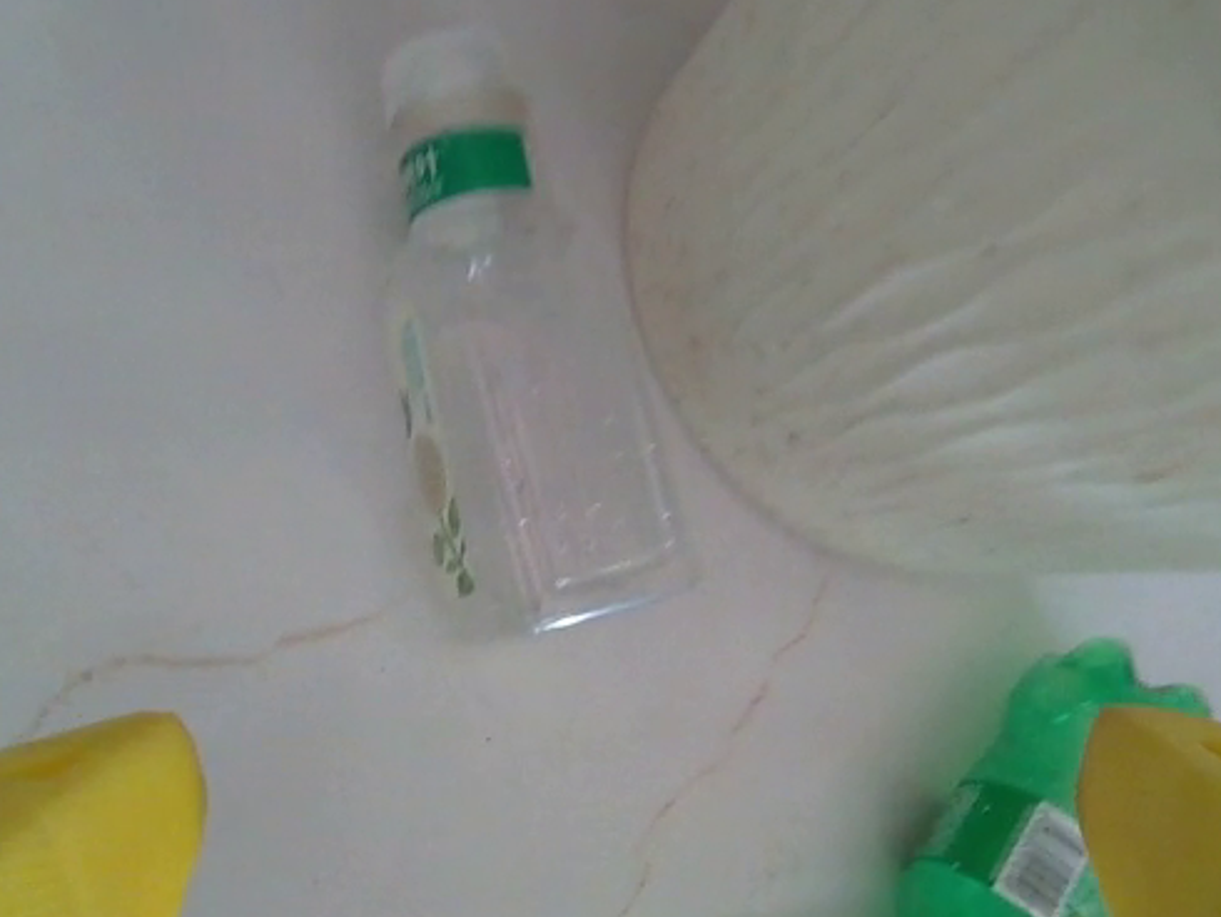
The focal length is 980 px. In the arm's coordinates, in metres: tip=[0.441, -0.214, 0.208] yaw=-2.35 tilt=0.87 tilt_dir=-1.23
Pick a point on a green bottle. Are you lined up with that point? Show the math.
Green bottle: at (1000, 898)
Where the gripper would land if lowered straight down: (312, 734)
Gap right in the image ≈ 0.181 m
Gap up in the image ≈ -0.046 m
Image right, in the arm's axes = (cos(yaw), sin(yaw)) = (cos(-2.35), sin(-2.35)) = (-0.703, -0.711)
Image up, in the arm's axes = (-sin(yaw), cos(yaw)) = (0.711, -0.703)
Move = gap right × image right + gap up × image up = 0.181 × (-0.703, -0.711) + (-0.046) × (0.711, -0.703) = (-0.160, -0.096) m
Target = tip + move = (0.441, -0.214) + (-0.160, -0.096) = (0.281, -0.310) m
Distance to move = √((-0.160)² + (-0.096)²) = 0.187 m
Lined up (within 0.02 m)? 0.187 ≥ 0.02, so no
